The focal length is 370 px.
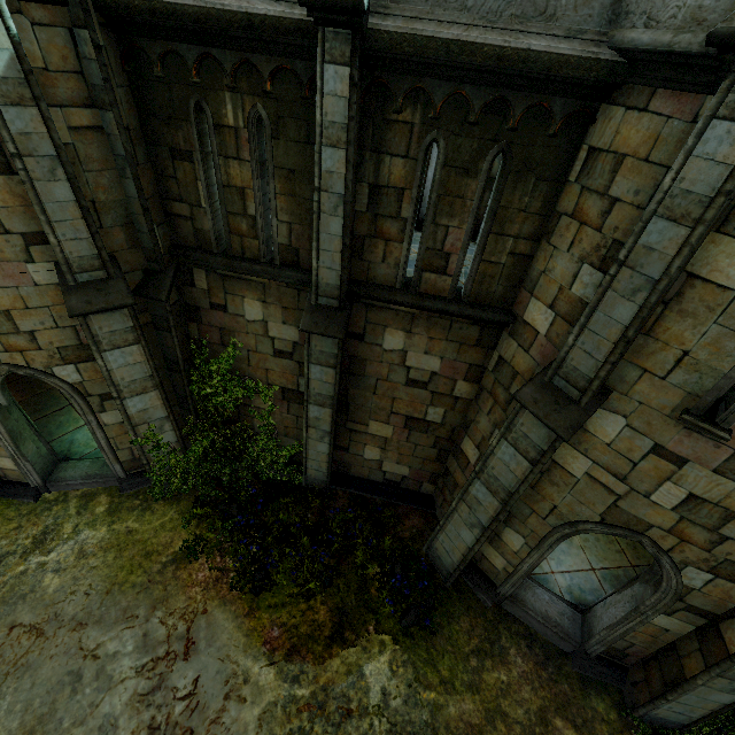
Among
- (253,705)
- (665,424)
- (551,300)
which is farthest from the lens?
(253,705)

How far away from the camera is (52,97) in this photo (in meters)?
5.22

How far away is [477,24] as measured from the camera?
14.3 ft

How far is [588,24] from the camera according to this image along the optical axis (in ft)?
13.8

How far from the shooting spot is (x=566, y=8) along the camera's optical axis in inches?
164

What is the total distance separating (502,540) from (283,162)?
8474 millimetres

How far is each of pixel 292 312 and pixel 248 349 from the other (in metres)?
1.59

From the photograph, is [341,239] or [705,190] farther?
[341,239]

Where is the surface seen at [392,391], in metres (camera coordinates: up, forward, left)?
(-0.53, 8.32, -0.56)

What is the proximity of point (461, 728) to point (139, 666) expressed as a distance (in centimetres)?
619

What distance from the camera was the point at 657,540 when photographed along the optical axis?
5.68 meters

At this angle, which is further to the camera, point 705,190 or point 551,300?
point 551,300

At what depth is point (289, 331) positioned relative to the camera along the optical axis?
7965 millimetres

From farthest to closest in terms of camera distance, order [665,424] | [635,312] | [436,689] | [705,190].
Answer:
1. [436,689]
2. [665,424]
3. [635,312]
4. [705,190]

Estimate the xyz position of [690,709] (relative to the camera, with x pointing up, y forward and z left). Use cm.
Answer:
(-606, 652, -574)

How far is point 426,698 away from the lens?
23.3 ft

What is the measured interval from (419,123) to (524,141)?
4.86 ft

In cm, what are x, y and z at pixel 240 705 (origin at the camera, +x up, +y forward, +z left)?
(-618, 671, 232)

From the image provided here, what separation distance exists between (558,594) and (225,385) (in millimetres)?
9470

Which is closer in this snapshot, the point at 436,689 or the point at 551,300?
the point at 551,300

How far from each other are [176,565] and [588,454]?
880 centimetres

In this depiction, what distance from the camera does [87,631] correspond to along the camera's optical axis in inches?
287

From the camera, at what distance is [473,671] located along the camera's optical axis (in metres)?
7.62
